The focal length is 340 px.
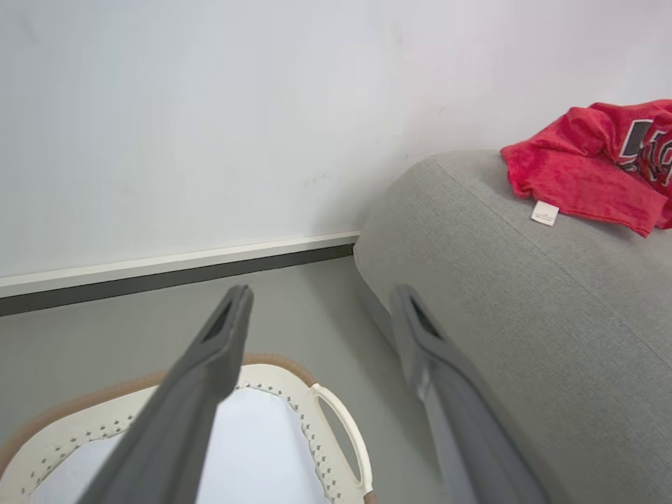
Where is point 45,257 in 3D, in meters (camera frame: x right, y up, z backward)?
(-0.392, -0.006, -0.429)

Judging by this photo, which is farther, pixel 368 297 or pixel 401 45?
pixel 368 297

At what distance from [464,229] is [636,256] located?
189mm

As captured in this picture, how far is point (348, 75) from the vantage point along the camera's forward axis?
49.9 cm

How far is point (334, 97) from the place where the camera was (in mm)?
510

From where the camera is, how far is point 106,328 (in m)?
0.484

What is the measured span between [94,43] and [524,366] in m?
0.566

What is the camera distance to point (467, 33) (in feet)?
1.831

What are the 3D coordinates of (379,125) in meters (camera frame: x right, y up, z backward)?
(0.074, 0.214, -0.595)

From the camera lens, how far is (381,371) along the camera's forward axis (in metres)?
0.603

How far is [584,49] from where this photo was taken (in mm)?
738

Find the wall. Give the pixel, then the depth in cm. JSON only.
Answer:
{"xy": [144, 106], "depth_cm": 38.1}

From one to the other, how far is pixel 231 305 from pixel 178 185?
1.430 feet

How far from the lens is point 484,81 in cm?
65.3

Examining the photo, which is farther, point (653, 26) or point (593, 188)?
point (653, 26)

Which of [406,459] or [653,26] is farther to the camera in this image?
[653,26]

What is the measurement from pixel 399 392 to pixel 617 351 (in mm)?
327

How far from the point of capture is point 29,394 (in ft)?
1.264
